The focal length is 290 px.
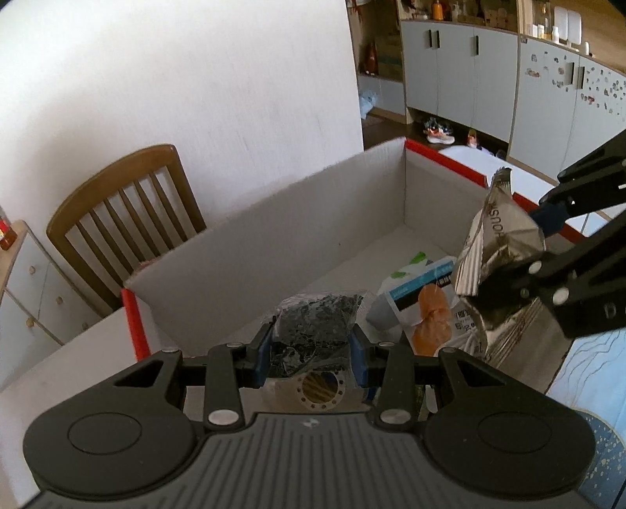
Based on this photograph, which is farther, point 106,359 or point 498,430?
point 106,359

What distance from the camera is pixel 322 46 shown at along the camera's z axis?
33.11 inches

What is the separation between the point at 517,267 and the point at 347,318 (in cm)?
8.7

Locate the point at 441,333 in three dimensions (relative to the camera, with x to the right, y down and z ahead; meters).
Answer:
(0.093, 0.052, 0.187)

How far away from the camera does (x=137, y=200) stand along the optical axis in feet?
2.563

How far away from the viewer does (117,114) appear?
0.627m

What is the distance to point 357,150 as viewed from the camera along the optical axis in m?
1.219

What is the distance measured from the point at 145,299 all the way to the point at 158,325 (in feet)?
0.088

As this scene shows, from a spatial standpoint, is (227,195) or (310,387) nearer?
(310,387)

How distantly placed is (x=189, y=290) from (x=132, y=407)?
0.549 feet

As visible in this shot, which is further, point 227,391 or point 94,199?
point 94,199

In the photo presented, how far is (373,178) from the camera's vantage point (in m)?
0.265

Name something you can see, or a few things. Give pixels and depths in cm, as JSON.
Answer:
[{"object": "open cardboard box", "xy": [297, 234], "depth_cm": 25.1}]

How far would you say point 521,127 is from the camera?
56.18 inches

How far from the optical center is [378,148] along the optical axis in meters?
0.249

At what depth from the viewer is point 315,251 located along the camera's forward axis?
27.4 cm

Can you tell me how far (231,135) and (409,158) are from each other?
774 millimetres

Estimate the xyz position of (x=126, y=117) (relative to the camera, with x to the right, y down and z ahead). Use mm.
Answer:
(-526, -412, 649)
